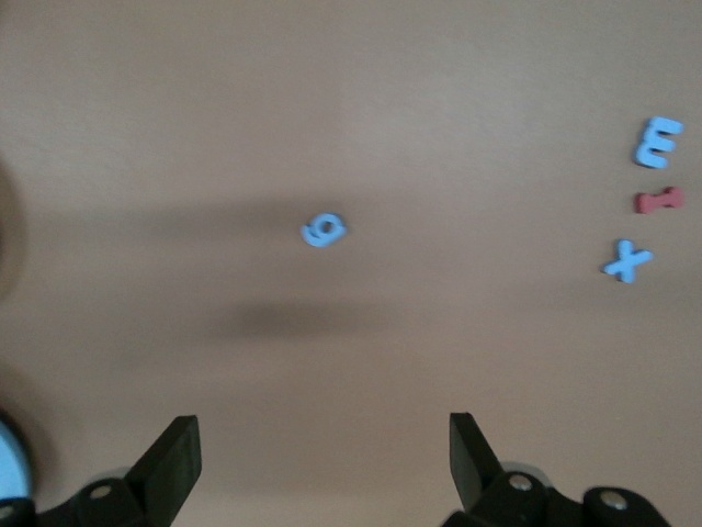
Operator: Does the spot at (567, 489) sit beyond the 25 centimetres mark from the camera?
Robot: yes
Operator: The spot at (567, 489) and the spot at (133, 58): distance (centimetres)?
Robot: I'd say 56.2 centimetres.
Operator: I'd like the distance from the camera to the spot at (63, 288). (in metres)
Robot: I'd estimate 0.393 metres.
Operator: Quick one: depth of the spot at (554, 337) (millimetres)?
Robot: Close to 384 millimetres.
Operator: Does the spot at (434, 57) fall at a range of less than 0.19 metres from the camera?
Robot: no
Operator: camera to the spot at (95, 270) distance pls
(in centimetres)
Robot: Approximately 38.8 centimetres.
